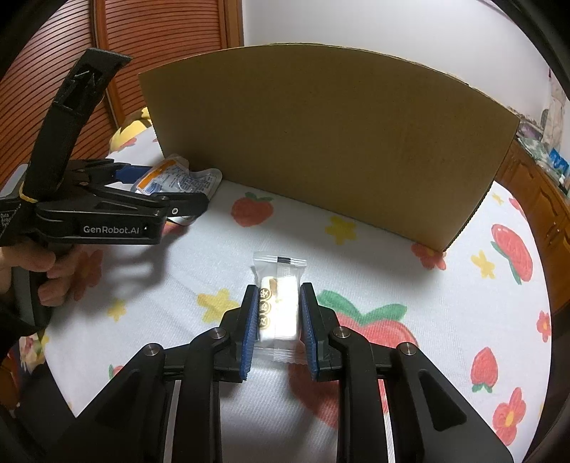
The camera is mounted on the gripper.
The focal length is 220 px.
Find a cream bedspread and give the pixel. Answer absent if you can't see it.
absent

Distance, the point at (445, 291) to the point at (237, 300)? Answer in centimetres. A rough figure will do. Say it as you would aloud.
Fifteen centimetres.

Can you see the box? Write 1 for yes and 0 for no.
1

